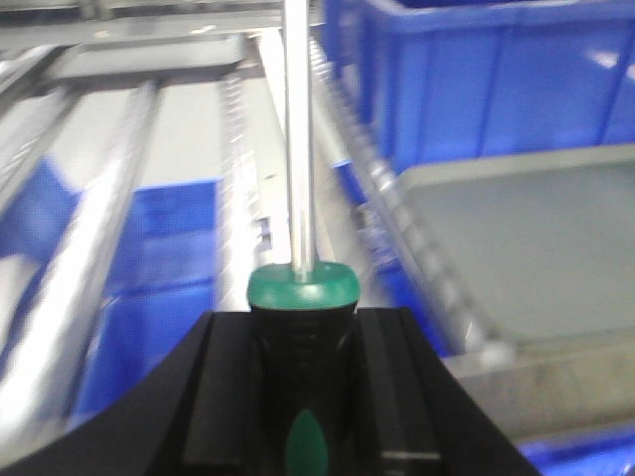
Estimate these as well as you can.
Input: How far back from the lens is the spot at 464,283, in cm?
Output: around 38.0 cm
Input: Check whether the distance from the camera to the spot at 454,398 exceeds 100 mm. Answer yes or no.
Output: no
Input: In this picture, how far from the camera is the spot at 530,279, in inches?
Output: around 15.2 in
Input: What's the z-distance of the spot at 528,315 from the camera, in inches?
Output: around 14.0 in
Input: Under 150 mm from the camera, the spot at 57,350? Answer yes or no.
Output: no
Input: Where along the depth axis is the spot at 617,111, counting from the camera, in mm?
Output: around 527 mm
